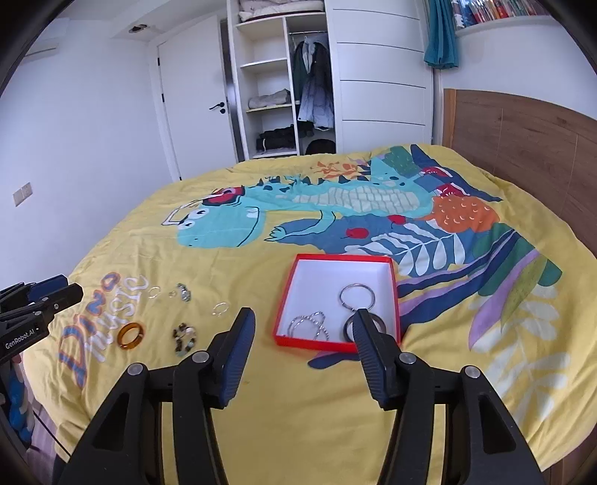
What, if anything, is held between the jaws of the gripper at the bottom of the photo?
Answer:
Nothing, the jaws are empty
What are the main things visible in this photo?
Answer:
A bed with a yellow patterned bedspread, a red-edged box, bracelets and other ring-shaped items, a wardrobe with clothes, a door and black gripper jaws are visible.
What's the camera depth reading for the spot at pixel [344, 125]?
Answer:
Roughly 1386 millimetres.
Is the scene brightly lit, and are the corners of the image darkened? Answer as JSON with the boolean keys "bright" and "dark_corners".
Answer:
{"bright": true, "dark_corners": true}
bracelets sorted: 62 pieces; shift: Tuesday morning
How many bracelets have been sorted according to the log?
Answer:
The log says 62 pieces have been sorted.
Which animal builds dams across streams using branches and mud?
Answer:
The beaver builds dams from branches and mud.
